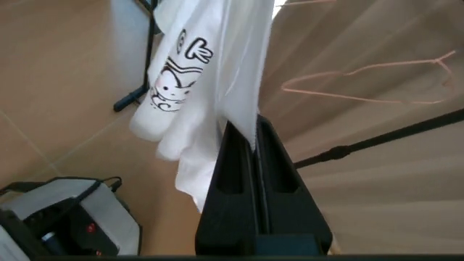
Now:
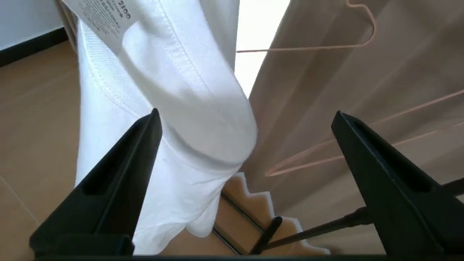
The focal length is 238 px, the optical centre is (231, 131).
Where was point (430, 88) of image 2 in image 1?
[404, 61]
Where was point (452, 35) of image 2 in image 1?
[431, 20]
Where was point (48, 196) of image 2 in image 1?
[34, 123]
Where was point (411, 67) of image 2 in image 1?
[395, 42]
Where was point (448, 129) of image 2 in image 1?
[408, 96]
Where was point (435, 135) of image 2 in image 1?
[397, 100]
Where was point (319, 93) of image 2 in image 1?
[315, 53]
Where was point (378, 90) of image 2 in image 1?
[364, 58]
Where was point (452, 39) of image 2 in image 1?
[430, 24]
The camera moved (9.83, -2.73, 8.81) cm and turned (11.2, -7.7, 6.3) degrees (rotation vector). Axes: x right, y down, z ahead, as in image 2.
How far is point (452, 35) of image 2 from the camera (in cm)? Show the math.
Same point in image 1: (431, 20)
Lens distortion: small
With the camera's turn undone = (431, 20) rotated by (-11.2, 7.7, -6.3) degrees = (460, 39)
Parallax in x = 460 − 452 = 8 px, too small to triangulate
Depth ≈ 39.7 cm
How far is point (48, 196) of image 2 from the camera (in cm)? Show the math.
Same point in image 1: (34, 123)
Lens distortion: small
With the camera's turn undone = (34, 123) rotated by (-11.2, 7.7, -6.3) degrees = (82, 187)
Parallax in x = 82 − 48 = 34 px
Pixels from centre = 82 − 231 = -149 px
Depth = (focal length × move right − pixels from centre × move ahead) ÷ parallax = (238 × 9.83 − (-149) × 8.81) ÷ 34 = (2339.54 − (-1312.69)) ÷ 34 = 3652.23 ÷ 34 = 107.4 cm
